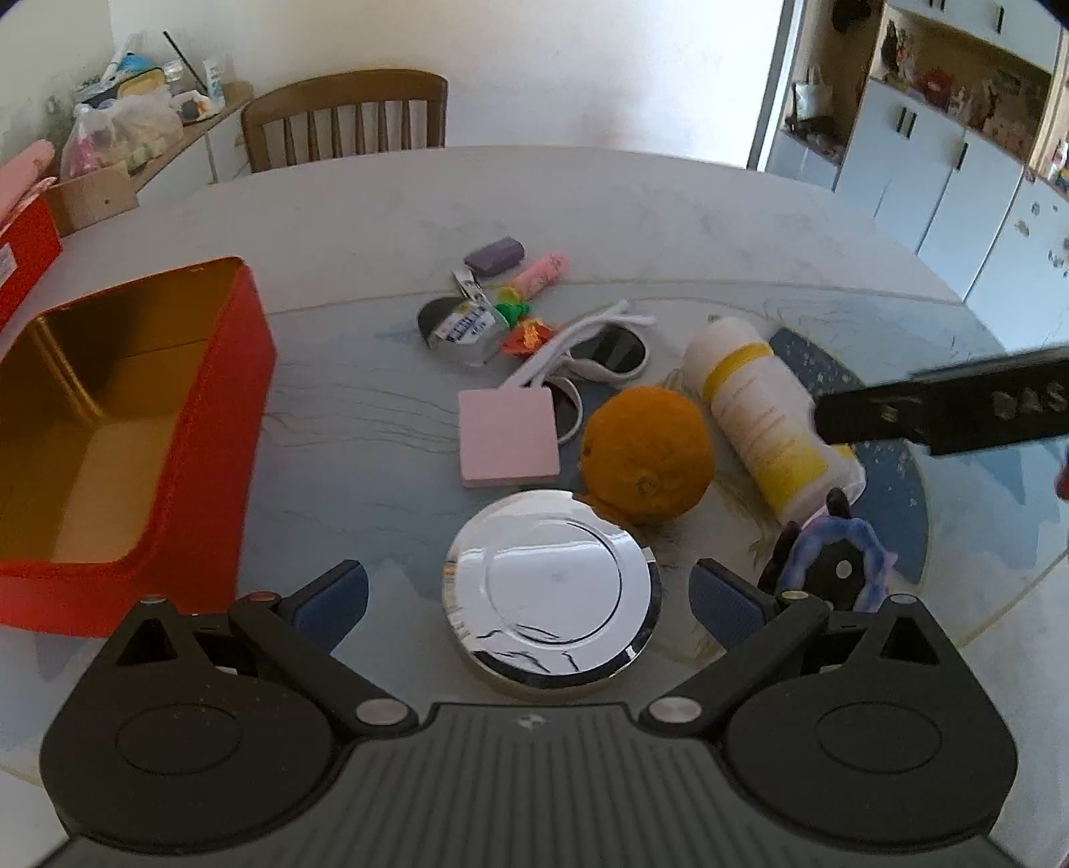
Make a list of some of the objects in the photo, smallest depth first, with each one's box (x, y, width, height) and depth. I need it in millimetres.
round silver tin: [442, 490, 219, 200]; 162 mm
orange fruit: [580, 387, 134, 138]; 175 mm
white yellow bottle: [683, 317, 183, 208]; 202 mm
pink square box: [458, 387, 103, 100]; 213 mm
clear plastic container: [426, 298, 84, 69]; 255 mm
white sunglasses: [502, 300, 154, 145]; 264 mm
pink tube: [510, 253, 60, 48]; 306 mm
purple eraser: [464, 237, 61, 40]; 313 mm
wooden chair: [242, 69, 206, 103]; 815 mm

